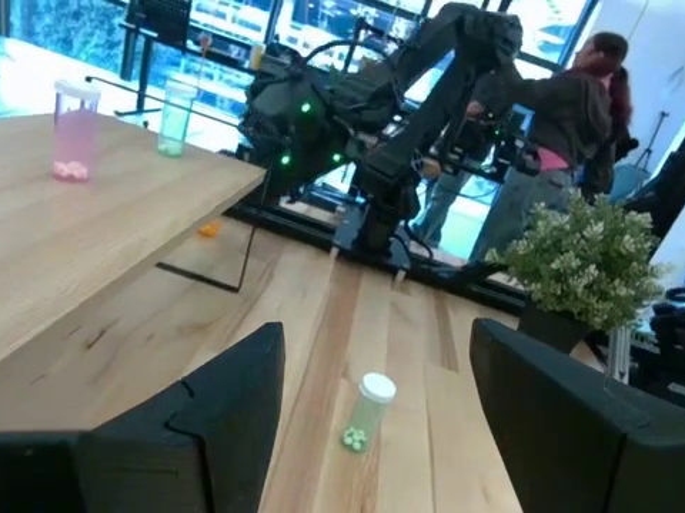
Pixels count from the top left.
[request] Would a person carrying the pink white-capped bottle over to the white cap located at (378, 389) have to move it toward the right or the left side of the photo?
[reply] Right
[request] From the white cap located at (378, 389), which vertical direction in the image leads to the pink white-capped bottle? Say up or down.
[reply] Up
